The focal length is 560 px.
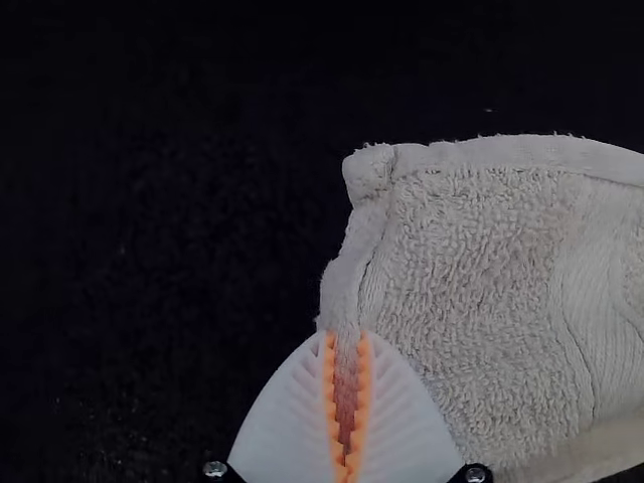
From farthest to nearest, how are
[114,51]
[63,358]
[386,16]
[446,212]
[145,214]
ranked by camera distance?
[386,16], [114,51], [145,214], [63,358], [446,212]

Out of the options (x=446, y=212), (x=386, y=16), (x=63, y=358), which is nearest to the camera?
(x=446, y=212)

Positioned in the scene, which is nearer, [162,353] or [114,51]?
[162,353]

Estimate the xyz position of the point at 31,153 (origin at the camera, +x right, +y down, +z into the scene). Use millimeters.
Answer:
(-152, -47, 218)

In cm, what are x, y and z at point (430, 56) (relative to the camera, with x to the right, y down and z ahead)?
(3.9, -9.5, 25.4)

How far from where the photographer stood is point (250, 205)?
222 millimetres

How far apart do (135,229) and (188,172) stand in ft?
0.109

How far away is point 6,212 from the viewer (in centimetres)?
20.8

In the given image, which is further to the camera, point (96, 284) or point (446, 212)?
point (96, 284)

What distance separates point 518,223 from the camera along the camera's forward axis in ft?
0.532

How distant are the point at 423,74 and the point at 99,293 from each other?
6.92 inches

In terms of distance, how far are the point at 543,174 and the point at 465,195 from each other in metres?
0.030

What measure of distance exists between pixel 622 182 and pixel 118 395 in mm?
203

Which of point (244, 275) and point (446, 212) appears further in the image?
point (244, 275)

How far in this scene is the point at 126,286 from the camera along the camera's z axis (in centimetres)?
20.6

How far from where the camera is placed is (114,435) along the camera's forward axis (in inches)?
7.42

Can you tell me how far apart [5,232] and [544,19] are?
30.4 cm

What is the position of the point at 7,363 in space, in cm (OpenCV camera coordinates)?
(-14.8, 4.8, 18.9)

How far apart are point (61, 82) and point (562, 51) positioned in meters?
0.266

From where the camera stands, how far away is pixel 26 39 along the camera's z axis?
236 mm

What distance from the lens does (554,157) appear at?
0.168 meters

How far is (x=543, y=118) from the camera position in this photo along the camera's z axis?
0.825 ft

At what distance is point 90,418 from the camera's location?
0.189 meters
